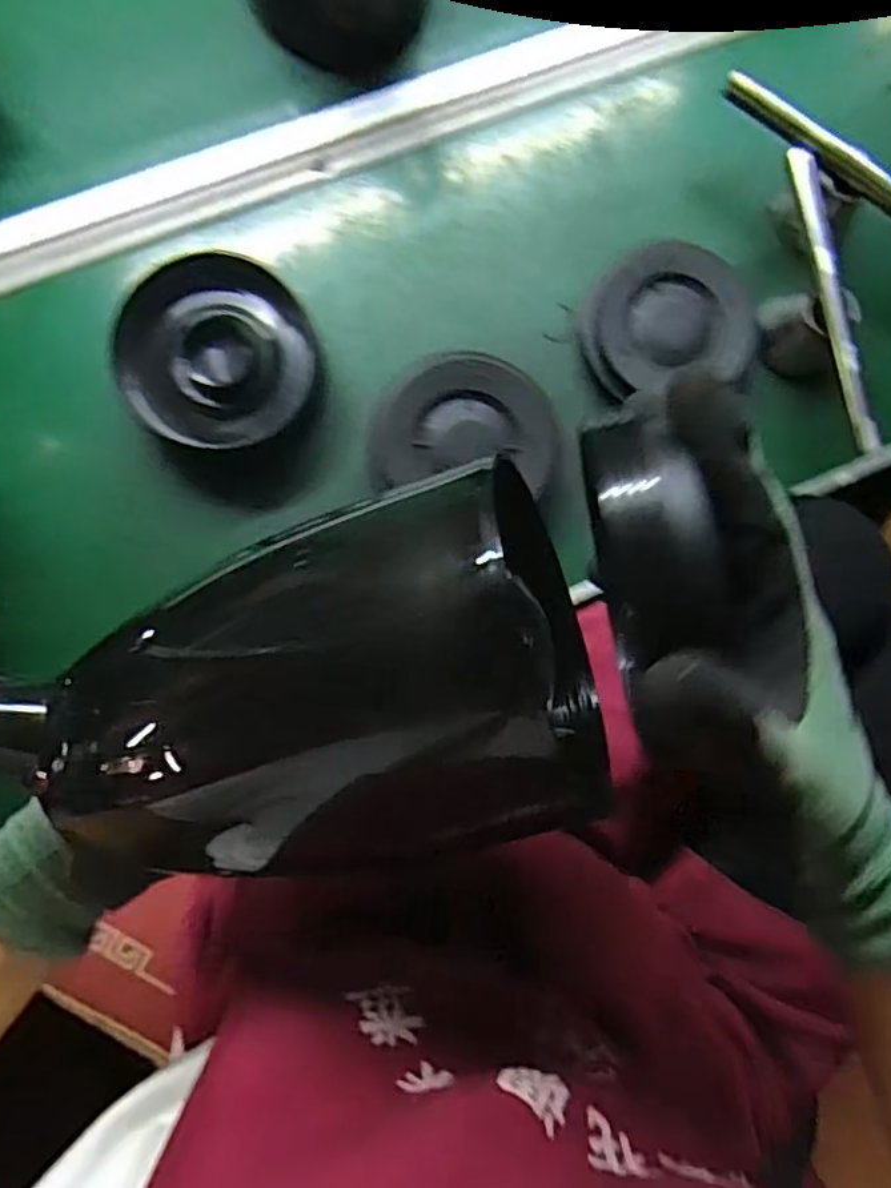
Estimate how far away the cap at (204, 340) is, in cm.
50.3
